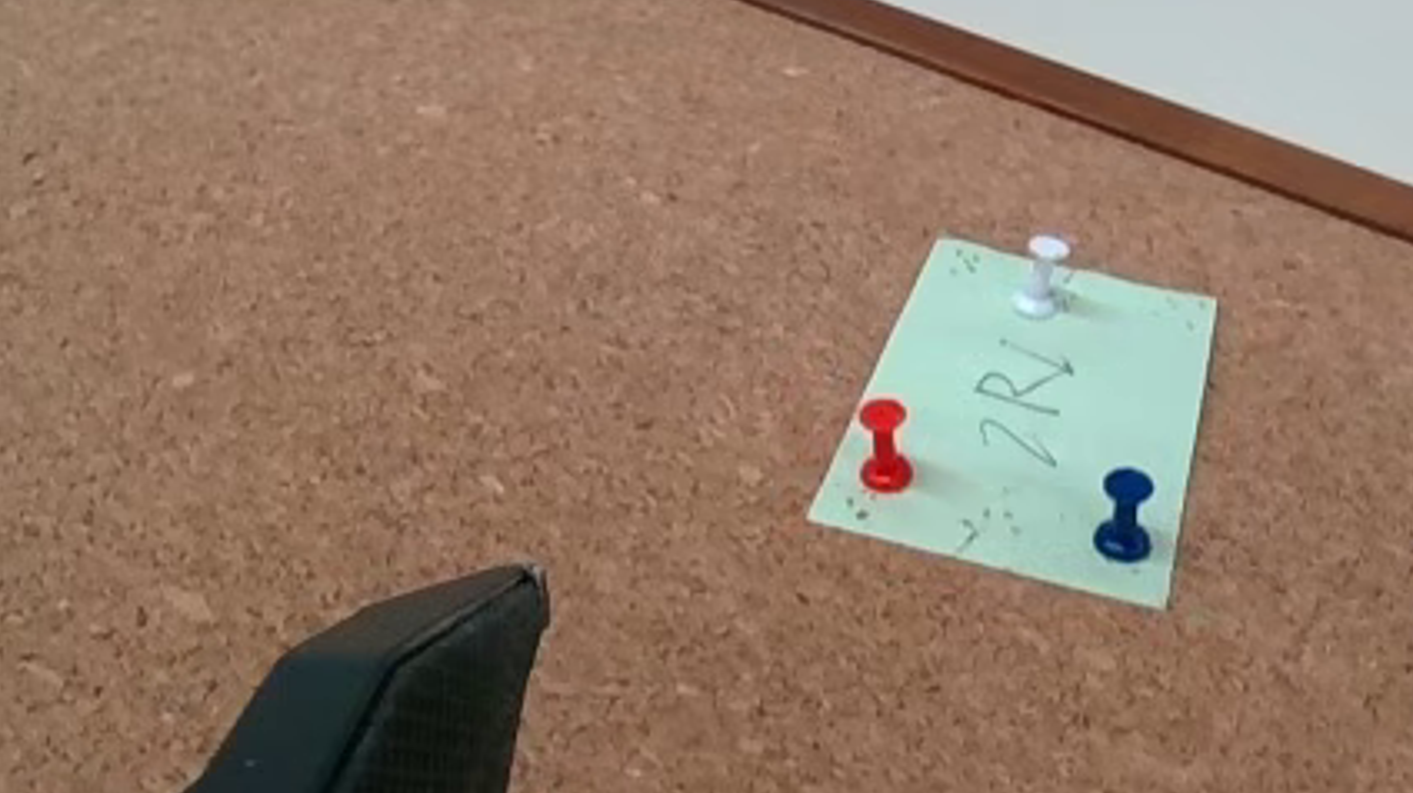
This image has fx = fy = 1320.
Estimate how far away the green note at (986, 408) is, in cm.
19.8
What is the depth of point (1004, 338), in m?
0.214
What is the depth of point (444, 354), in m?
0.202
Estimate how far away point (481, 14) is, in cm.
28.8
